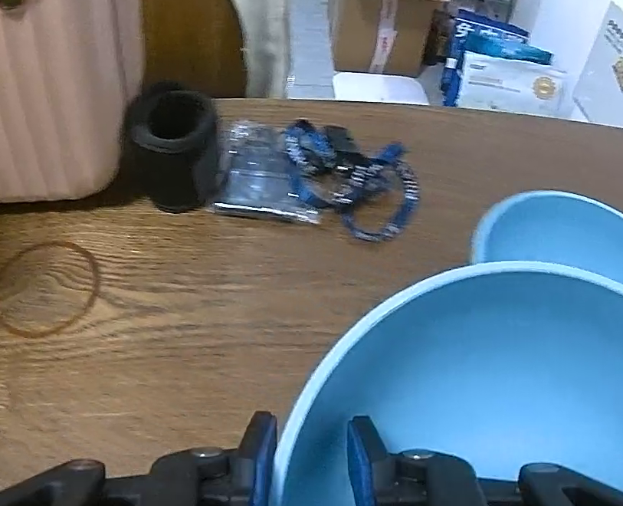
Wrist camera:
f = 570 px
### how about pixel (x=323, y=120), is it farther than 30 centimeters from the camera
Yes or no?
yes

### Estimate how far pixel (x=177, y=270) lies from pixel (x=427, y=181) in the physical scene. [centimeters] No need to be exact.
roughly 21 centimeters

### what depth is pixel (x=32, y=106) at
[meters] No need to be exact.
Estimated at 0.31 meters.

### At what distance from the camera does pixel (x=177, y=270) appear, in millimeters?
The depth is 366 millimeters.

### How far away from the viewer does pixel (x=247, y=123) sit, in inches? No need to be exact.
I'd say 18 inches.

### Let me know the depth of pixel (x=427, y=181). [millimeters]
The camera is 445 millimeters from pixel (x=427, y=181).

